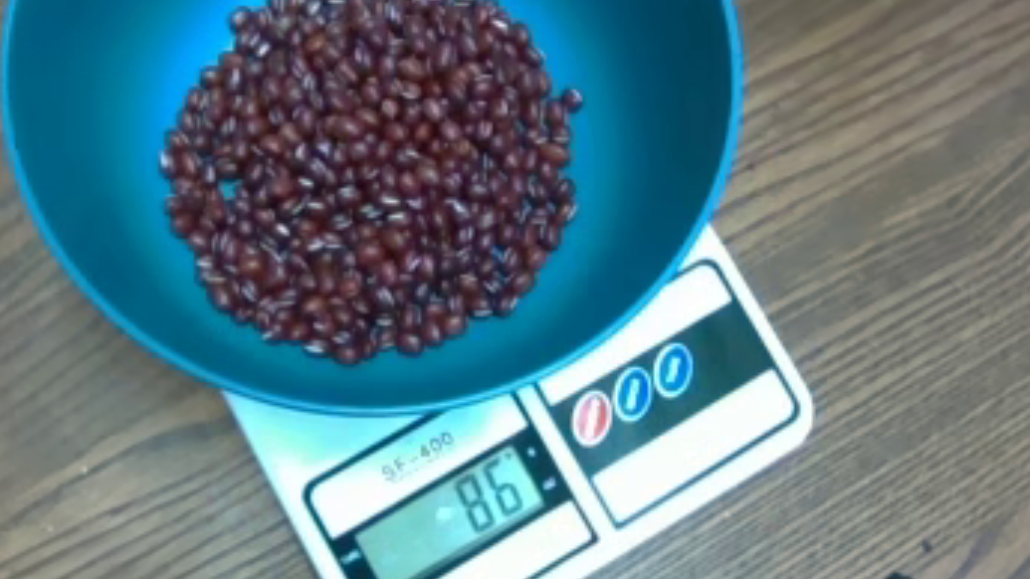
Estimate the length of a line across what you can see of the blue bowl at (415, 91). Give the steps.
Physical size ≈ 16.7 cm
Opposite edges: (1, 91), (738, 91)
Size in the image = 738 - 1 = 737 px
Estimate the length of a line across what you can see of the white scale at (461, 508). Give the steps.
Physical size ≈ 15.2 cm
Opposite edges: (305, 545), (758, 309)
Size in the image = √((758 - 305)² + (545 - 309)²) = 511 px
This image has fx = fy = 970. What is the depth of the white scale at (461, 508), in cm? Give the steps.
Distance = focal length · physical size / size in the image = 970 · 15.2 / 511 = 28.9 cm
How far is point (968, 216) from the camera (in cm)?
32.3
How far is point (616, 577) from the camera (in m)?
0.291
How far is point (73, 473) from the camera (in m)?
0.294
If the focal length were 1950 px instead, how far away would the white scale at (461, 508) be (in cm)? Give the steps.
Distance = focal length · physical size / size in the image = 1950 · 15.2 / 511 = 58.0 cm
